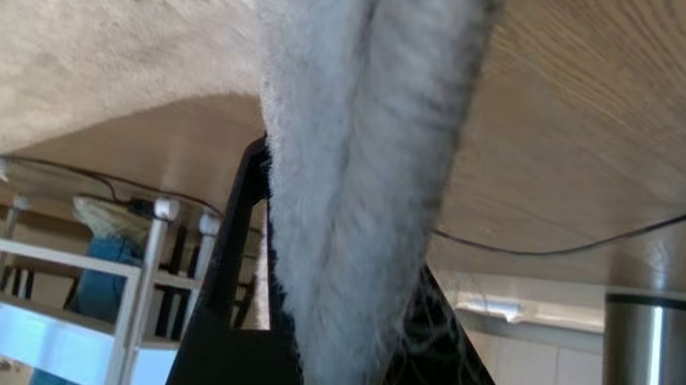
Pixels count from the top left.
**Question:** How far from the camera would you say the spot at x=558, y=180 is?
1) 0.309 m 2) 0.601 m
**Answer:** 2

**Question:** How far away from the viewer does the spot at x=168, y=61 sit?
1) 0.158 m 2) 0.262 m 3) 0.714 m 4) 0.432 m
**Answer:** 4

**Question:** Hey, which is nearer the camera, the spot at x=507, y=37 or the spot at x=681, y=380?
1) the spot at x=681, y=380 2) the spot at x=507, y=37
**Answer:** 2

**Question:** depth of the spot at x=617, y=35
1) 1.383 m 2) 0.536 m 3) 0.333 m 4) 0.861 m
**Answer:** 3

